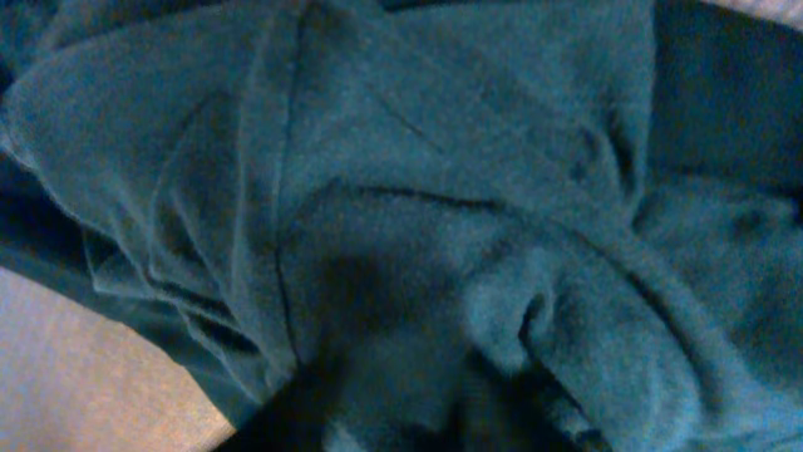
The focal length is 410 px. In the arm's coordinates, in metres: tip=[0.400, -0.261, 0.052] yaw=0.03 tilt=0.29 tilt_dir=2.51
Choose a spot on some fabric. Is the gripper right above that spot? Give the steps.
Fabric: at (346, 176)
Where the gripper would land: (397, 374)
Gap right in the image ≈ -0.020 m
Gap up in the image ≈ 0.043 m
Image right, in the arm's axes = (cos(yaw), sin(yaw)) = (cos(0.03), sin(0.03)) = (1.000, 0.030)
Image up, in the arm's axes = (-sin(yaw), cos(yaw)) = (-0.030, 1.000)
Move = gap right × image right + gap up × image up = -0.020 × (1.000, 0.030) + 0.043 × (-0.030, 1.000) = (-0.021, 0.042) m
Goal = tip + move = (0.400, -0.261) + (-0.021, 0.042) = (0.379, -0.219) m
Length of the move = √((-0.021)² + 0.042²) = 0.047 m
Lined up (within 0.02 m)? 0.047 ≥ 0.02, so no
